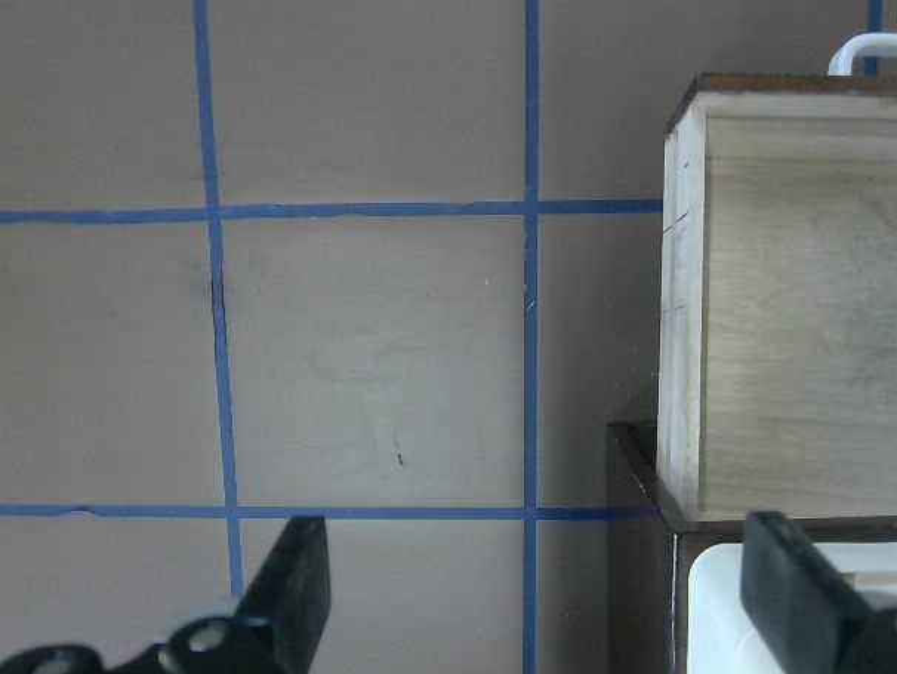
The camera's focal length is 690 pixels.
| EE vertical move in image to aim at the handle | Up. |
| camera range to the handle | 36.4 cm. |
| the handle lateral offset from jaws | 19.0 cm to the right. |
